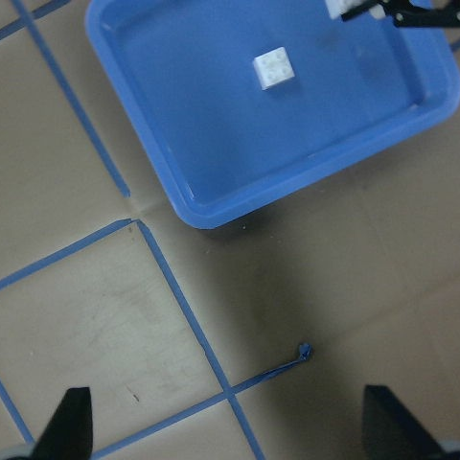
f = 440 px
**Question:** Is the gap between the fingertips and the blue tray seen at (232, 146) smaller than 60 cm?
**Answer:** yes

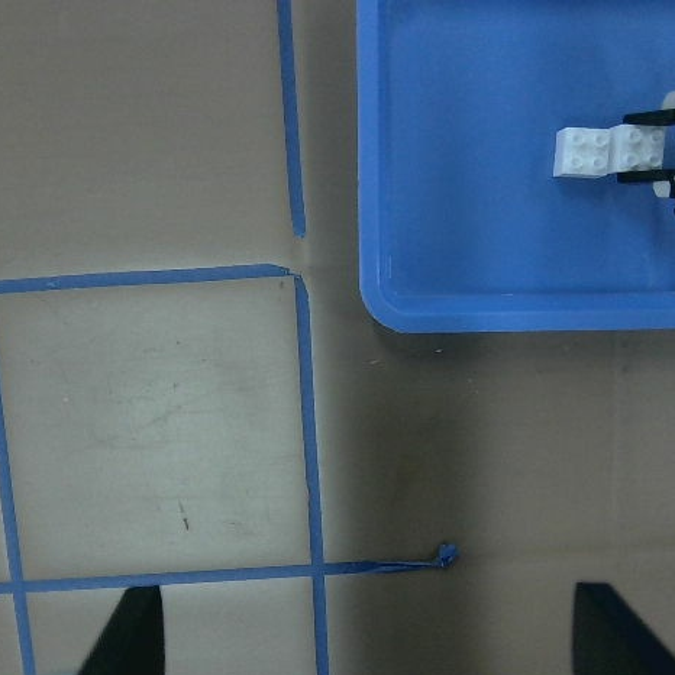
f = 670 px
**Question:** Is the gap between the fingertips and the blue tray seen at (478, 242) smaller than 18 cm?
**Answer:** no

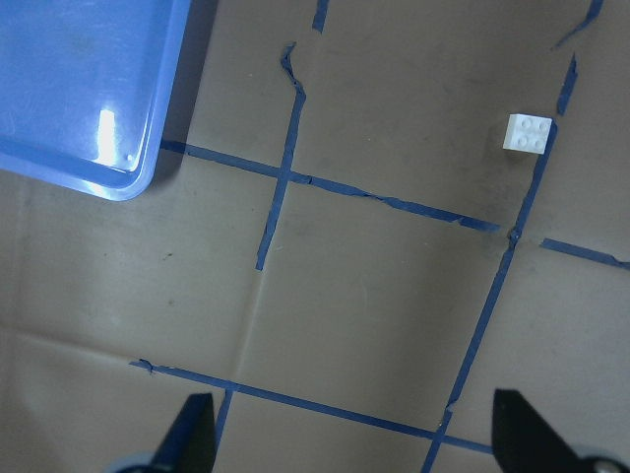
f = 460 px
**Question:** Is the gap between the fingertips and the blue tray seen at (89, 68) smaller than 20 cm?
**Answer:** no

